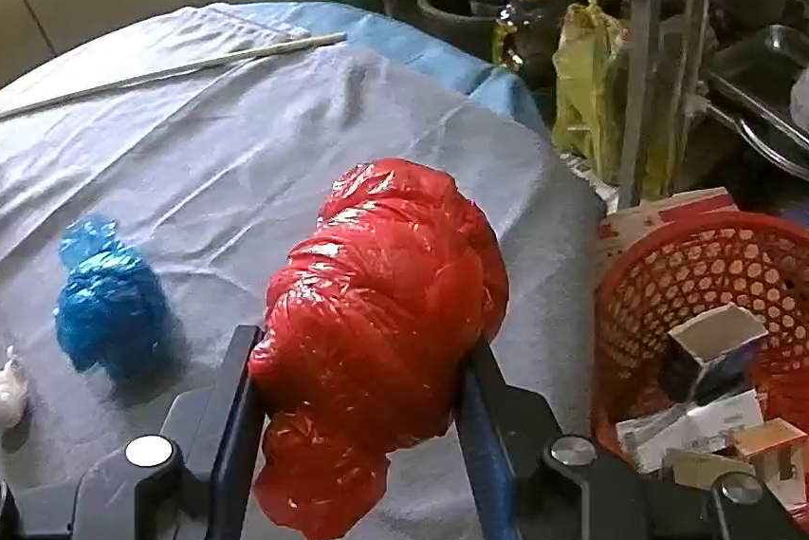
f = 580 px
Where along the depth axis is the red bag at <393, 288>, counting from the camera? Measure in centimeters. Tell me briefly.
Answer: The camera is separated from the red bag at <393, 288> by 10.3 centimeters.
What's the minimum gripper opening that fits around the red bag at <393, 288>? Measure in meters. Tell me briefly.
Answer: The red bag at <393, 288> is roughly 0.039 meters across.
